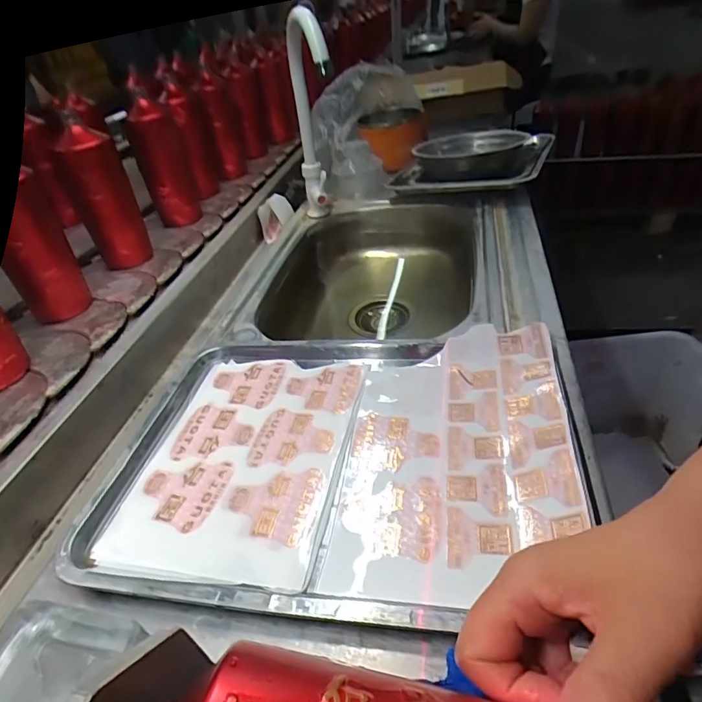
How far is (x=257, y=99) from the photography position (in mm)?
1050

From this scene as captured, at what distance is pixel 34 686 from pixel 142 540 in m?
0.12

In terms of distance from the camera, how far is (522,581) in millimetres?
198

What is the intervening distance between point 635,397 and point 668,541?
1139mm

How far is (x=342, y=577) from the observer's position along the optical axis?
324mm

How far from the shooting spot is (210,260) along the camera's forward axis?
2.317ft

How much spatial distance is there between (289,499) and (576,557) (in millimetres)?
236

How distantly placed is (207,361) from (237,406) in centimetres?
8.5

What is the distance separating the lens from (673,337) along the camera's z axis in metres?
1.09

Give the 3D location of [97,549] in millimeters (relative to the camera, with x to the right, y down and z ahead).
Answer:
(-196, 154, 371)

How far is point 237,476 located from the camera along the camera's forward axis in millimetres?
409

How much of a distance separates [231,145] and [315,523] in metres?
0.88

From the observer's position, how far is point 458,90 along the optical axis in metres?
1.14

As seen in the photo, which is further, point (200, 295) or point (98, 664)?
point (200, 295)

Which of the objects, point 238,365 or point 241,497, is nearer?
point 241,497

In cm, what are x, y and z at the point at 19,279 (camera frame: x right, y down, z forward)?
(-40.9, -8.8, 59.1)

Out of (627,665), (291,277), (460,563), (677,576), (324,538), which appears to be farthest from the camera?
(291,277)

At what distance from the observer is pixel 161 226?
860mm

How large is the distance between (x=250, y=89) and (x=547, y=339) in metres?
0.89

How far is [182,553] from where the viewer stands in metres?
0.36

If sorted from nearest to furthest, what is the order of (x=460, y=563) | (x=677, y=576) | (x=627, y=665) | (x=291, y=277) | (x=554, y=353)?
(x=627, y=665) → (x=677, y=576) → (x=460, y=563) → (x=554, y=353) → (x=291, y=277)

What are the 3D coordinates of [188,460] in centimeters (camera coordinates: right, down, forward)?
(-14.7, 9.9, 43.3)
